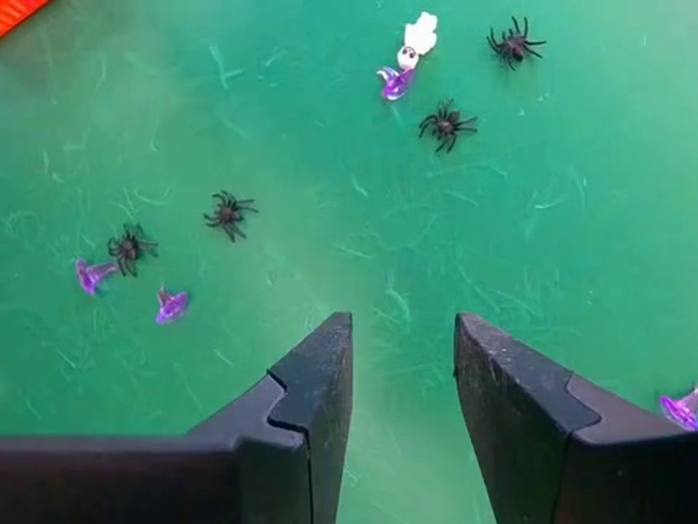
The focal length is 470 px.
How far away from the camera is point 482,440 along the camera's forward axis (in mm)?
87

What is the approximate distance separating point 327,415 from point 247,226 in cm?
23.6

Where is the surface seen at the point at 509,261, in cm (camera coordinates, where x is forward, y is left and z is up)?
(26.1, -9.0, 0.0)

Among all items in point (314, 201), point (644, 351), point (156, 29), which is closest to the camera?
point (644, 351)

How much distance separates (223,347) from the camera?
28.5 centimetres

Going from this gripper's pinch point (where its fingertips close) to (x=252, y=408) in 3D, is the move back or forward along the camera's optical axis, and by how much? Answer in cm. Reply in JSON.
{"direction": "back", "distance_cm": 4.4}

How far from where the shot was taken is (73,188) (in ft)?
1.06

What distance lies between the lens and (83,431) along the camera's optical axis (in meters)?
0.29

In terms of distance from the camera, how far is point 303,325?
10.95 inches

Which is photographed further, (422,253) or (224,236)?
(224,236)

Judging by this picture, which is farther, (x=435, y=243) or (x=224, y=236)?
(x=224, y=236)

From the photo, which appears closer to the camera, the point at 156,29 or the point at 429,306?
the point at 429,306

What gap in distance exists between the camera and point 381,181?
0.28 meters

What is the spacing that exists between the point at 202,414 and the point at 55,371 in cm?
10.3

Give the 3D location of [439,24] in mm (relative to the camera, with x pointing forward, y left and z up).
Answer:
(290, -57, 148)

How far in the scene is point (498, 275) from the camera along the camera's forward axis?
10.27 inches

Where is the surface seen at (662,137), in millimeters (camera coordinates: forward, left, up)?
(254, -175, 69)

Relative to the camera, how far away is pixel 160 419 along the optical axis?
11.26 inches

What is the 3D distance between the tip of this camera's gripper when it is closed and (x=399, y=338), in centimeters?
16.0

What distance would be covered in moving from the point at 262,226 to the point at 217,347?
0.08 m

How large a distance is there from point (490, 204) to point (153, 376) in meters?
0.23

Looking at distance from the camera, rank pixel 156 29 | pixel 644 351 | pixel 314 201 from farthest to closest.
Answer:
1. pixel 156 29
2. pixel 314 201
3. pixel 644 351

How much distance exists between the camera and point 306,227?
28.7 centimetres

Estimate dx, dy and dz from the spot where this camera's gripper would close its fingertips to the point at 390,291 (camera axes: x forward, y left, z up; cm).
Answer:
(16.3, -0.9, 0.1)

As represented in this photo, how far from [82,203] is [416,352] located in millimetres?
240

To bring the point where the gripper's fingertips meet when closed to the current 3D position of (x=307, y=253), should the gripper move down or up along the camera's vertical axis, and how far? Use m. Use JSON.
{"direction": "up", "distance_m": 0.023}

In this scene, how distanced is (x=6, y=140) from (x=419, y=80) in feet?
0.95
